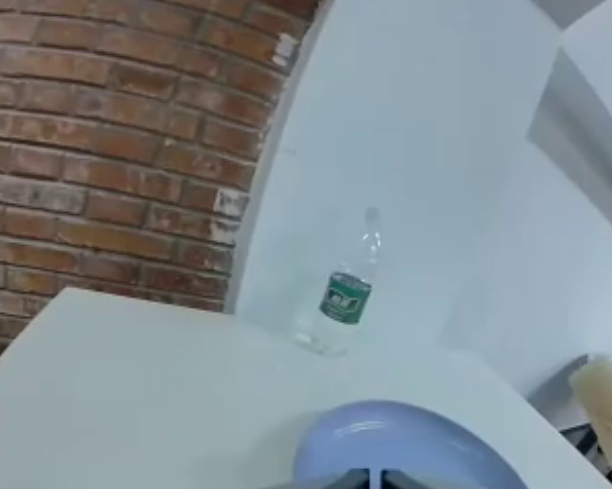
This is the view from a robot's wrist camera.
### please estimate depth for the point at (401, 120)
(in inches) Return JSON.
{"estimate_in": 19}

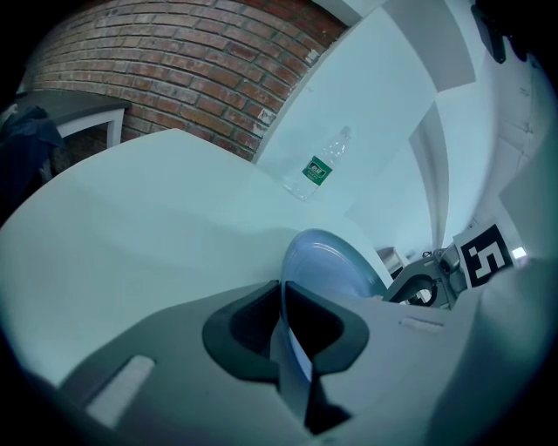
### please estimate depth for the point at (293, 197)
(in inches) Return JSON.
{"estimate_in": 14}

